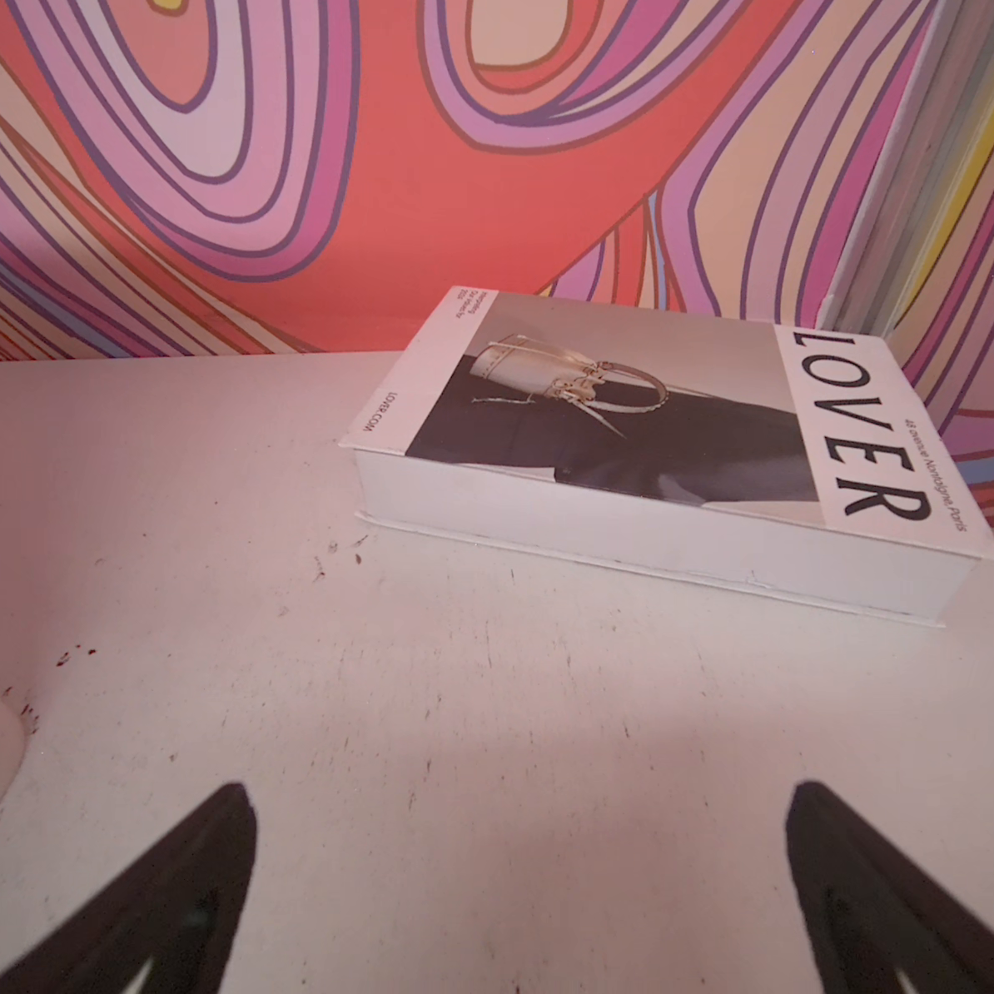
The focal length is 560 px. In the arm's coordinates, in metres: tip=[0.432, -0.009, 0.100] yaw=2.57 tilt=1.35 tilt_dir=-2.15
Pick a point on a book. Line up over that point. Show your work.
Book: pixel (663, 428)
Spot straight below the gripper: (516, 968)
Offset right in the picture ~ 0.063 m
Offset up in the picture ~ 0.182 m
Picture right, in the arm's axes = (cos(yaw), sin(yaw)) = (cos(2.57), sin(2.57)) = (-0.841, 0.541)
Picture up, in the arm's axes = (-sin(yaw), cos(yaw)) = (-0.541, -0.841)
Move = offset right * picture right + offset up * picture up = 0.063 * (-0.841, 0.541) + 0.182 * (-0.541, -0.841) = (-0.151, -0.119) m
Target = tip + move = (0.432, -0.009) + (-0.151, -0.119) = (0.281, -0.128) m
Distance to move = sqrt((-0.151)**2 + (-0.119)**2) = 0.192 m
Lined up before the move (within 0.02 m)? 0.192 >= 0.02, so no
